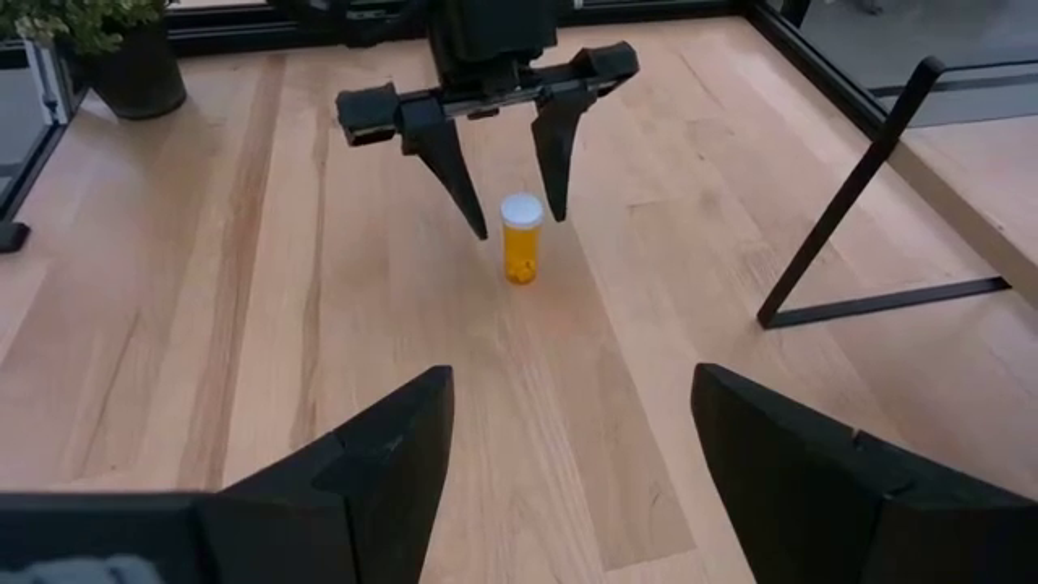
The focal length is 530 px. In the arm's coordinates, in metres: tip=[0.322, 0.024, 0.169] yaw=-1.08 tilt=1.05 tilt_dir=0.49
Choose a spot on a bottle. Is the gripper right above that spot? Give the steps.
Bottle: at (519, 244)
Spot straight below the gripper: (546, 578)
Offset right in the image ~ -0.012 m
Offset up in the image ~ 0.182 m
Image right, in the arm's axes = (cos(yaw), sin(yaw)) = (cos(-1.08), sin(-1.08)) = (0.471, -0.882)
Image up, in the arm's axes = (-sin(yaw), cos(yaw)) = (0.882, 0.471)
Move = offset right * image right + offset up * image up = -0.012 * (0.471, -0.882) + 0.182 * (0.882, 0.471) = (0.155, 0.096) m
New position = tip + move = (0.322, 0.024) + (0.155, 0.096) = (0.477, 0.120) m
Distance to move = sqrt(0.155**2 + 0.096**2) = 0.182 m
Lined up (within 0.02 m)? 0.182 >= 0.02, so no
